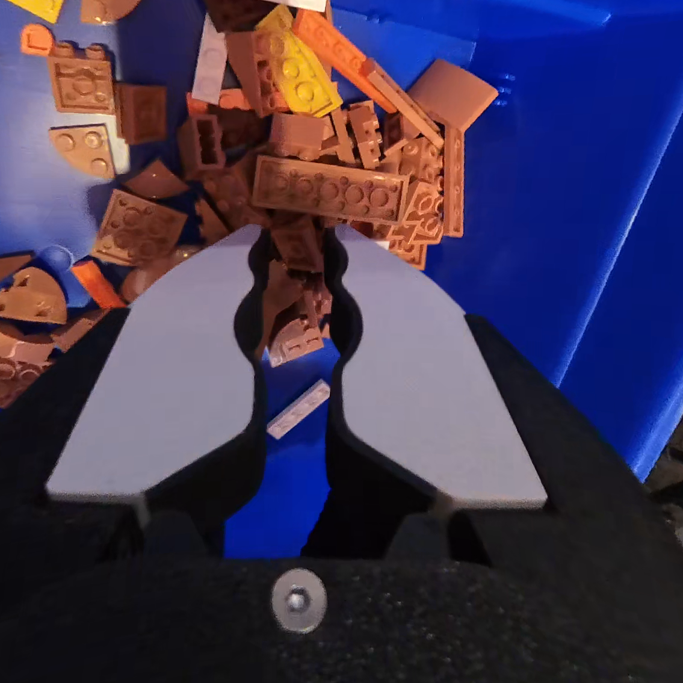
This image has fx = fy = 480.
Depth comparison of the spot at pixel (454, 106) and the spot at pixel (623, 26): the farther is the spot at pixel (454, 106).
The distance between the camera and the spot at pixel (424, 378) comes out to 8.5 cm.
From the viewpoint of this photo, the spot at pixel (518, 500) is 7.0 cm away.
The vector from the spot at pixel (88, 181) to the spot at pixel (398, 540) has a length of 13.6 cm.
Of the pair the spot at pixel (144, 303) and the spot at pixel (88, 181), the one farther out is the spot at pixel (88, 181).
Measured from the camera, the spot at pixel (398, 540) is 6.4 cm away.
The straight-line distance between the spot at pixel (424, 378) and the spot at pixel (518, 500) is 2.3 cm.
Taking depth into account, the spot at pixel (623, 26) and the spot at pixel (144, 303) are 12.7 cm apart.
